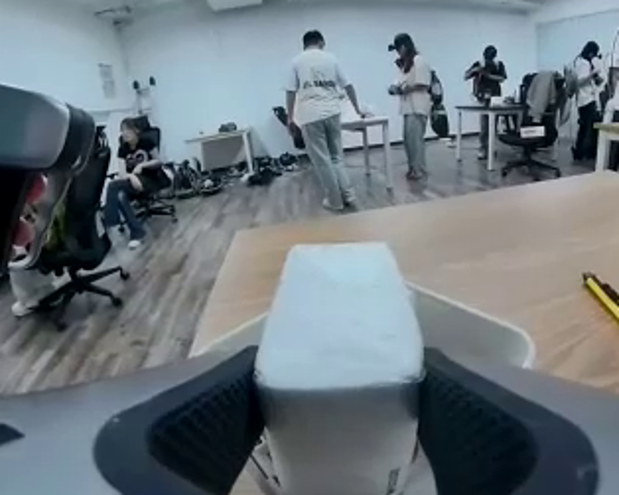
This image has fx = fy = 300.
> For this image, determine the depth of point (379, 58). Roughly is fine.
15 feet
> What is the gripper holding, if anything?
A white block-shaped object
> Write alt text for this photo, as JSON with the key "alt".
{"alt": "A gripper holds a white block-shaped object above a wooden table, with people, desks and office chairs in the room behind."}
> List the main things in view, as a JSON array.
["gripper", "white block-shaped object", "white tray", "wooden table", "yellow and black pen-like object", "office chairs", "people", "desks", "backpack"]
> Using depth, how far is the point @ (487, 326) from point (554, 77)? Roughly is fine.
12 feet
